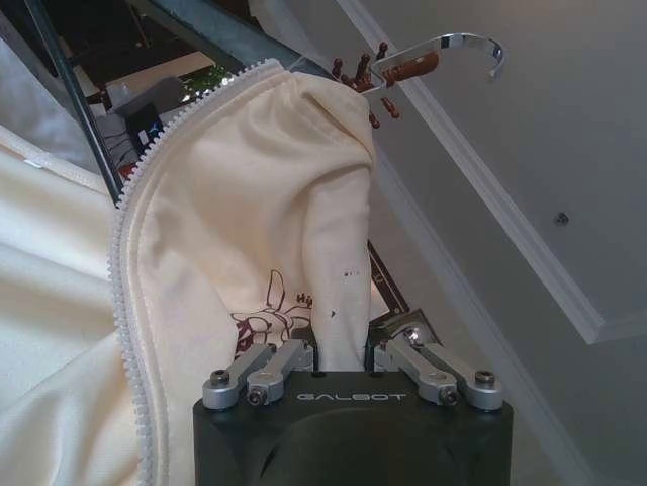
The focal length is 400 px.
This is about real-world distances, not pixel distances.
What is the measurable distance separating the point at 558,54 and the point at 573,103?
0.850 ft

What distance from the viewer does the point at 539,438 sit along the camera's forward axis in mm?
3142

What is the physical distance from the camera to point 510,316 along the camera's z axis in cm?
317.8

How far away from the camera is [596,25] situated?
175.5cm

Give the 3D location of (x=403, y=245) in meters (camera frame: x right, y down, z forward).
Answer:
(0.802, -0.001, 3.763)

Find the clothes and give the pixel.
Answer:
(264, 233)

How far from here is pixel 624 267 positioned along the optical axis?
214.6cm

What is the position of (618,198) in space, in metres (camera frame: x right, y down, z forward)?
(1.527, -0.238, 2.006)

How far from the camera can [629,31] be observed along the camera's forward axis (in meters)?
1.649

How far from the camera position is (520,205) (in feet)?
8.848

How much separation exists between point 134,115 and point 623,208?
9.770 feet

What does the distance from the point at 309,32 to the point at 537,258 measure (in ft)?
11.459

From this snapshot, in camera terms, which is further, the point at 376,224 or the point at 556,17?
the point at 376,224

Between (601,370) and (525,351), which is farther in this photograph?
(525,351)

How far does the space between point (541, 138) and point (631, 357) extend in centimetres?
134.2

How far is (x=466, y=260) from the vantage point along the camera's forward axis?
3.433m

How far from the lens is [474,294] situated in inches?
139.45
